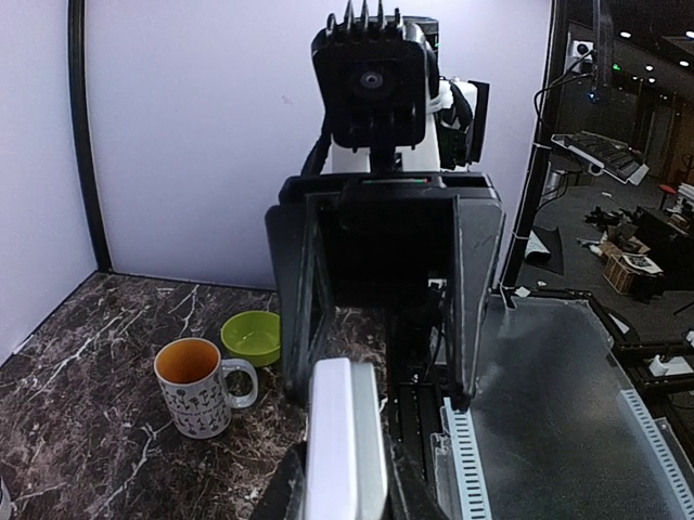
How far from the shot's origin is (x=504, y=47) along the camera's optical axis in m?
0.578

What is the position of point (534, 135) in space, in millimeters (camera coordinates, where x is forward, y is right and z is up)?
(653, 397, 254)

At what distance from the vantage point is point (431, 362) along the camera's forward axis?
2.002 feet

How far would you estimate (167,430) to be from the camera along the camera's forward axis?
0.454 metres

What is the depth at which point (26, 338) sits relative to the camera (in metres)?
0.579

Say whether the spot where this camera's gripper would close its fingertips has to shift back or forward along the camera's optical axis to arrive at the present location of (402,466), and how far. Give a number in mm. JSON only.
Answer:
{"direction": "back", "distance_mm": 17}

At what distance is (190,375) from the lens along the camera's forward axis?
46.4 centimetres

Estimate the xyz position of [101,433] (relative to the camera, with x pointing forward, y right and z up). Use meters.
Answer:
(0.424, -0.343, -0.250)

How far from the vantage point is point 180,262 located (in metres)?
0.863

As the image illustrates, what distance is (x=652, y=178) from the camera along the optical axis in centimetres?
444.2

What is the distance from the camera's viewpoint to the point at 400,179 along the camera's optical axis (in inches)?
6.52

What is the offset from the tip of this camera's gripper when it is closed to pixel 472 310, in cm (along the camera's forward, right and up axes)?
(2.7, 4.3, 3.8)

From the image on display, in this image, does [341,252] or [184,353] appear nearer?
[341,252]

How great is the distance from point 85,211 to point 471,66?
0.934m

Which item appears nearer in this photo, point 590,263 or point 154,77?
point 154,77

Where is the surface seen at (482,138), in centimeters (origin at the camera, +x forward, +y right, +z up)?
(47.4, 20.1, 17.2)

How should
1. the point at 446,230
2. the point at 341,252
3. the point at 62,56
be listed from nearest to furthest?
the point at 446,230
the point at 341,252
the point at 62,56

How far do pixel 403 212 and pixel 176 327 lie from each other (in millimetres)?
620

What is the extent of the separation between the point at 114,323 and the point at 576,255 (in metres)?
3.465

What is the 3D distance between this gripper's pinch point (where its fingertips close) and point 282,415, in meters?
0.455

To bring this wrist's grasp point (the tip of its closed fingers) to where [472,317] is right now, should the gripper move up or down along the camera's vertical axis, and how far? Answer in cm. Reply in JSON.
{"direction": "up", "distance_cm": 3.5}

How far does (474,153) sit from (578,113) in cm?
36.3

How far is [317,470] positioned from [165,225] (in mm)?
858

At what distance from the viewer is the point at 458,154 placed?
0.276 meters

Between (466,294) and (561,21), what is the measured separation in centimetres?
73.0

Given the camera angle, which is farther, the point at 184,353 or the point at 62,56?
the point at 62,56

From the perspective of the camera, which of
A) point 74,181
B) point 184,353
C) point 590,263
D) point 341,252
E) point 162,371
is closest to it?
point 341,252
